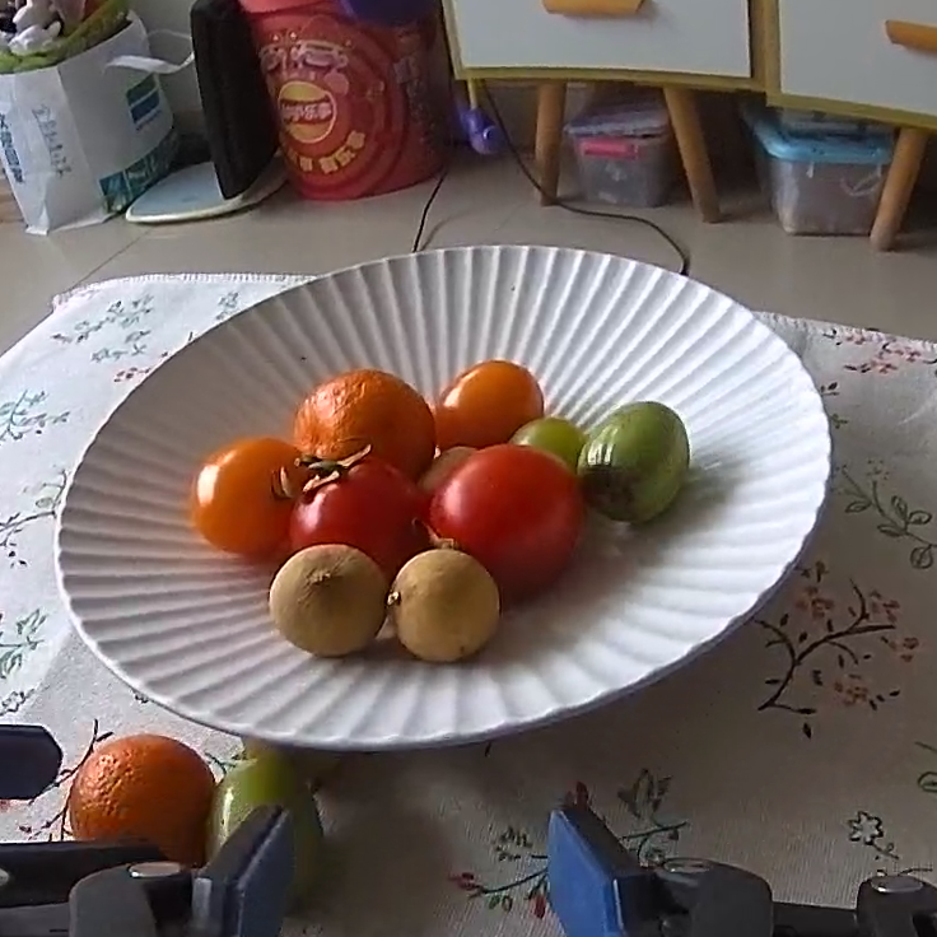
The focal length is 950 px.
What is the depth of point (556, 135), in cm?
109.1
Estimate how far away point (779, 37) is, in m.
0.832
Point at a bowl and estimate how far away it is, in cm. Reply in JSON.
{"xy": [604, 330], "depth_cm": 28.9}
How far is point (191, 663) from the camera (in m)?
0.210
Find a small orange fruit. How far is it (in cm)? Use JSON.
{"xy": [357, 410], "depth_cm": 25.0}
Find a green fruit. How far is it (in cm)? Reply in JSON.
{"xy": [632, 462], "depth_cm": 22.8}
